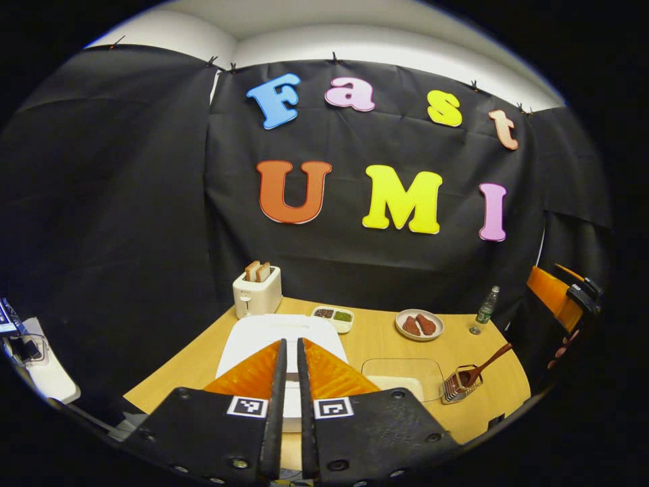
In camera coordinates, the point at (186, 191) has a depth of 72.5 cm.
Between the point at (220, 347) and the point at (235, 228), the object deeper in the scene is the point at (235, 228).
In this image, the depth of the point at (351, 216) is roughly 85.6 cm.
